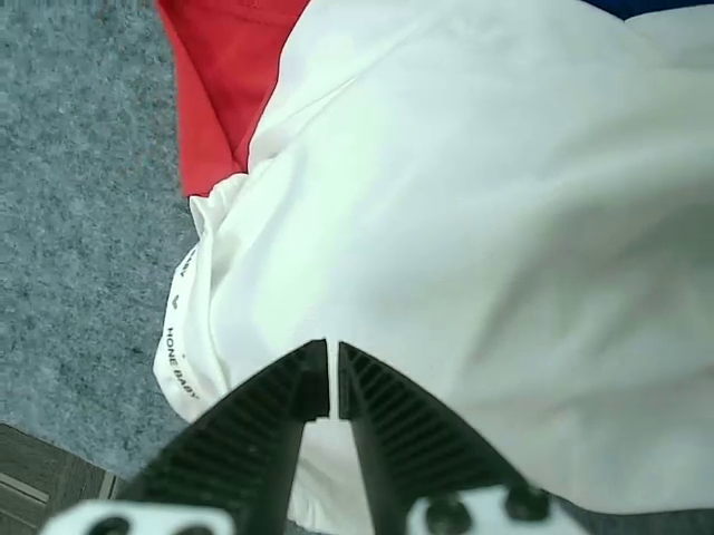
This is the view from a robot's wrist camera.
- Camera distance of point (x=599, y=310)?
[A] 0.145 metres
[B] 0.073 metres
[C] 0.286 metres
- A
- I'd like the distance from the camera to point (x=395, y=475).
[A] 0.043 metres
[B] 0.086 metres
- B
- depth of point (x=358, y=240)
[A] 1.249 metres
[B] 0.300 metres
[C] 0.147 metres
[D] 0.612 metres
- C
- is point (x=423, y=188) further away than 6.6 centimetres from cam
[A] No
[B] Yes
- B
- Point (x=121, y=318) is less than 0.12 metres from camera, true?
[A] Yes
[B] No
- B
